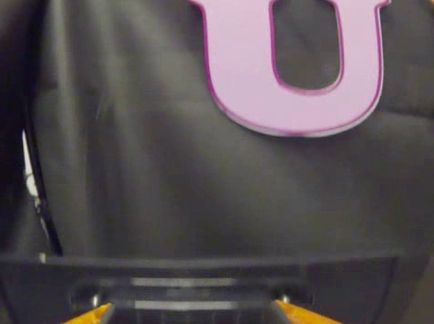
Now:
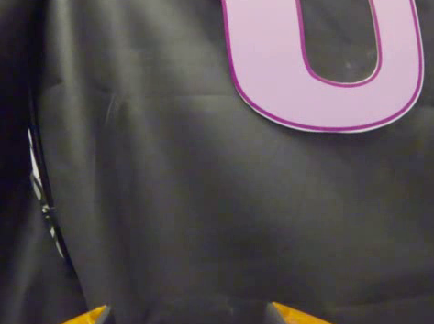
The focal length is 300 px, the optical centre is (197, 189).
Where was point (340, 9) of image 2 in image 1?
[310, 24]
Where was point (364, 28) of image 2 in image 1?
[330, 42]
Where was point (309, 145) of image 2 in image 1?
[277, 147]
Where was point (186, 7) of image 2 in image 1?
[170, 19]
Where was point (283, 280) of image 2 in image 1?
[256, 271]
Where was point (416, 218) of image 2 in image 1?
[376, 212]
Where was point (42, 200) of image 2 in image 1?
[35, 196]
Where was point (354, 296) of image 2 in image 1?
[322, 285]
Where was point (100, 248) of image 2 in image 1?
[89, 240]
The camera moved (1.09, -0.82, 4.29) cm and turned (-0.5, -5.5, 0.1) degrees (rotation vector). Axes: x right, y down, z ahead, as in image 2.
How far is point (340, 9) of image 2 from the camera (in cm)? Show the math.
Same point in image 1: (310, 24)
Lens distortion: too large to triangulate
Depth by eye ~ 28.7 cm
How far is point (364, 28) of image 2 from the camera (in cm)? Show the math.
Same point in image 1: (330, 42)
Lens distortion: too large to triangulate
Depth by eye ~ 28.8 cm
